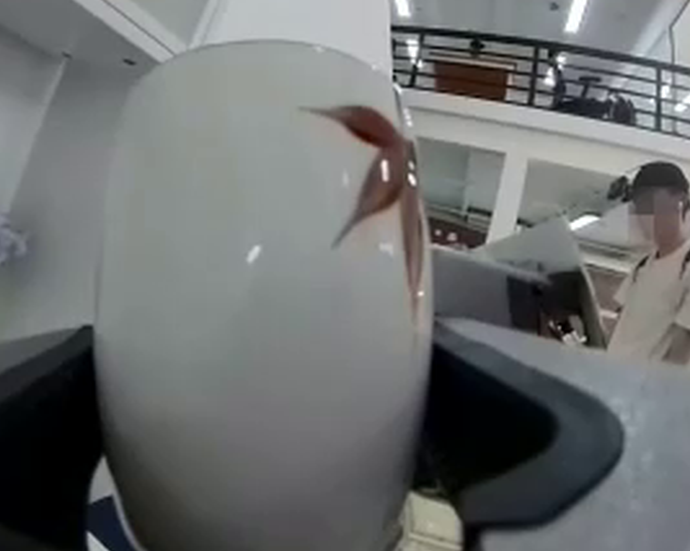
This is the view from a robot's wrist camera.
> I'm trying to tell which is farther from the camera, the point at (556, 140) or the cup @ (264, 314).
Looks like the point at (556, 140).
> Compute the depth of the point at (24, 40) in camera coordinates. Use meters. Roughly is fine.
About 0.32 meters from the camera.
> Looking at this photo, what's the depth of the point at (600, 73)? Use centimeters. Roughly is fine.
Roughly 383 centimeters from the viewpoint.
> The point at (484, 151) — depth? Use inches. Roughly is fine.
Roughly 152 inches from the viewpoint.
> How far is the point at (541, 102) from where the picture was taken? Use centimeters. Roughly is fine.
I'd estimate 386 centimeters.
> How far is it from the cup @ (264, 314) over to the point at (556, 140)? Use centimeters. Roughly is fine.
I get 436 centimeters.
